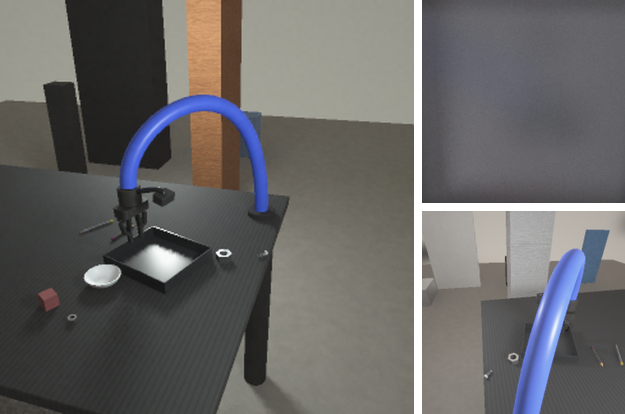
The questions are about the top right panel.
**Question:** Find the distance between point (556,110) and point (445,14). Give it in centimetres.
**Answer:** Roughly 10.9 cm.

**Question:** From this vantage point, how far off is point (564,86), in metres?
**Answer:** Roughly 0.201 m.

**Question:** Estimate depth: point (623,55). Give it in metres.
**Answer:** Roughly 0.193 m.

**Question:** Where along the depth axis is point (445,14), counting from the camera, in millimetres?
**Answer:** Roughly 194 mm.

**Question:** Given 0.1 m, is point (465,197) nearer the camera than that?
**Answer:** No.

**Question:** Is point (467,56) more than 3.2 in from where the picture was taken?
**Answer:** Yes.

